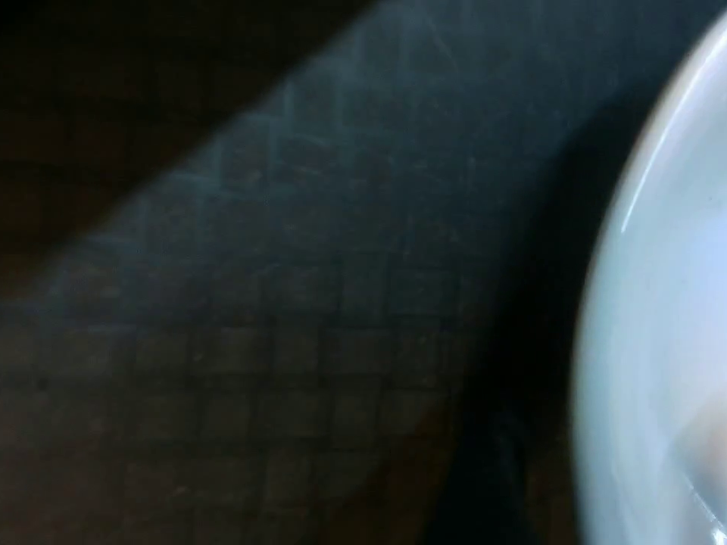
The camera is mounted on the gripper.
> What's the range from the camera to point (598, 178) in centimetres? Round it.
It's roughly 13 centimeters from the lens.
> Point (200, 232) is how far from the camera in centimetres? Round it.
I'd say 11 centimeters.
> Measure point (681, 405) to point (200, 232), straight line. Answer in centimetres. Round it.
About 9 centimeters, straight-line.
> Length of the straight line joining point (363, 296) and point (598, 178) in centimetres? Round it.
Close to 5 centimeters.
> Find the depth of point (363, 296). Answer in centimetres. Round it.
Estimated at 11 centimeters.
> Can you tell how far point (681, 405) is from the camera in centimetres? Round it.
It's 12 centimeters away.
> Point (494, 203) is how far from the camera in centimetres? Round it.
That's 12 centimeters.
